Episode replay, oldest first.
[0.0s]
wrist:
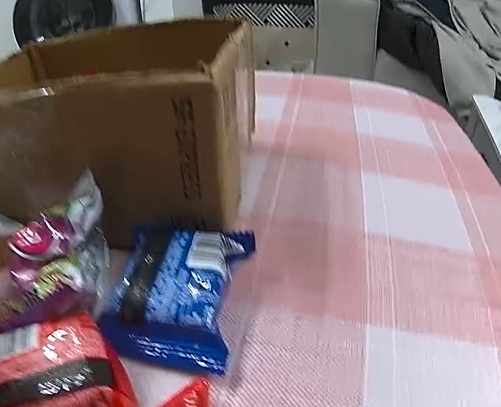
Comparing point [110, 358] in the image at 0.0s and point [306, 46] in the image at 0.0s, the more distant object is point [306, 46] in the image at 0.0s.
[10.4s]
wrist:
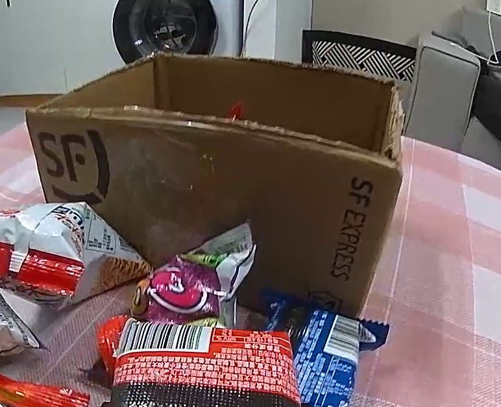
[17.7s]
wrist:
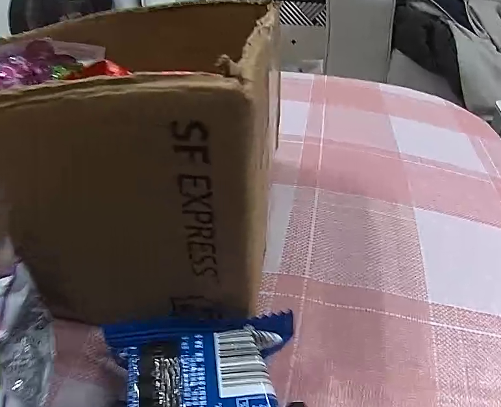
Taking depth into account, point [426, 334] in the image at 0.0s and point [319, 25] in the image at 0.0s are 1.34 m apart.
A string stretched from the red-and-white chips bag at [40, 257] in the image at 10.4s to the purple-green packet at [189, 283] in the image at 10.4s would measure 0.08 m.
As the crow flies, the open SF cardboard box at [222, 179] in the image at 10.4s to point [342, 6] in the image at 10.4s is 2.13 m.
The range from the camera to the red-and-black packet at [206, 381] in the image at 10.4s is 0.10 m.
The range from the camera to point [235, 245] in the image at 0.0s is 0.22 m.
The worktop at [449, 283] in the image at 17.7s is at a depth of 0.20 m.
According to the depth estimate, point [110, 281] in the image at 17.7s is 0.14 m from the camera.
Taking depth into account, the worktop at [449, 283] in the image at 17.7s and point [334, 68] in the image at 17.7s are 1.26 m apart.
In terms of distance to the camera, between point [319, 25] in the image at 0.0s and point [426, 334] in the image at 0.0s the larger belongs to point [319, 25] in the image at 0.0s.
